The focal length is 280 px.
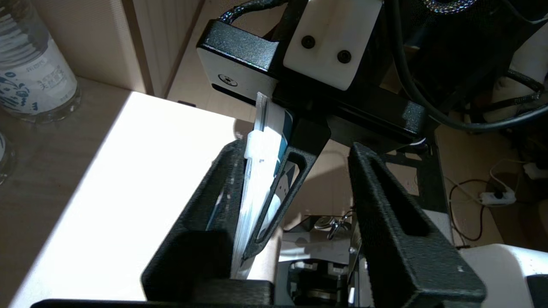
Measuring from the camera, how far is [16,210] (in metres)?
0.247

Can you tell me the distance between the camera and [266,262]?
0.904 ft

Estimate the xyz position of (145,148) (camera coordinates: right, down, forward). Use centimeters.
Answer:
(-13.9, -1.1, 30.1)

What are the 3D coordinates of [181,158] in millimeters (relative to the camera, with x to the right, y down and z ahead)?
(-102, 0, 305)

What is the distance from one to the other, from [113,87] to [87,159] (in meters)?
0.093

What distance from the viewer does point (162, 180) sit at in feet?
0.947

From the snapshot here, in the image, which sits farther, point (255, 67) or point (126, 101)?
point (126, 101)

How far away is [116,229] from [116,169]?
62 mm

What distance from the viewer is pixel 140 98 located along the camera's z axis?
327mm

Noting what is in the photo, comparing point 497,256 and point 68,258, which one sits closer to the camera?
point 497,256

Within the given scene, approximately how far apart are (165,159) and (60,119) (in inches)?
4.57

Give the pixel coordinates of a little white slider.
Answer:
(260, 144)

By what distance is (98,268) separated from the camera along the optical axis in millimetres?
239

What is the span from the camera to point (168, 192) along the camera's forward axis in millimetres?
284

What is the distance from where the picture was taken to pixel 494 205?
1.380m

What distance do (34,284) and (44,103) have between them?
160 mm

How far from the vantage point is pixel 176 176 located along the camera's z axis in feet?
0.965

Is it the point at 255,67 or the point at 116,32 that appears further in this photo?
the point at 116,32
